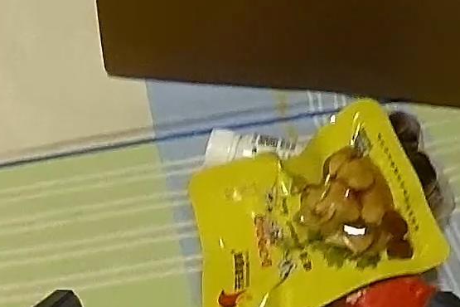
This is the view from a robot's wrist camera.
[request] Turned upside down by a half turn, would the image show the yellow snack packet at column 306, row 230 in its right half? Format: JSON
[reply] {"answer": "no"}
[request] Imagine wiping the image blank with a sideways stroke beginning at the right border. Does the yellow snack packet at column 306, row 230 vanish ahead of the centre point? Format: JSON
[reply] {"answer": "yes"}
